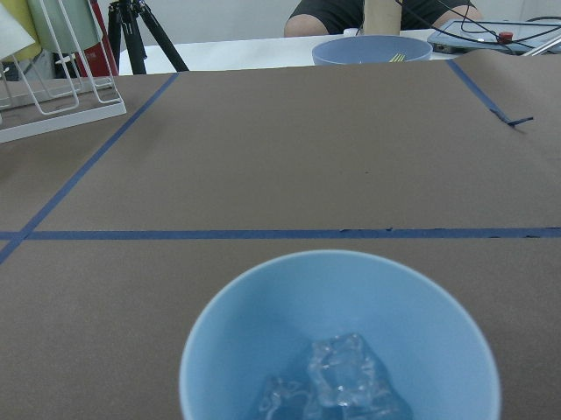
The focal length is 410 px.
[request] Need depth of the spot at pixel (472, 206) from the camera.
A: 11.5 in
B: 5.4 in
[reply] A: 11.5 in
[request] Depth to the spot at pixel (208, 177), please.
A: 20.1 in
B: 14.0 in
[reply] B: 14.0 in
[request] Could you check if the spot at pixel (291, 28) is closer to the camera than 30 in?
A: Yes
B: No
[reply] B: No
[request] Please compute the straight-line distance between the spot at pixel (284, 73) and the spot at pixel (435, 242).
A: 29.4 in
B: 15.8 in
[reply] B: 15.8 in
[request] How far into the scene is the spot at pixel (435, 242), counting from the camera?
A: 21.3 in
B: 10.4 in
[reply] B: 10.4 in
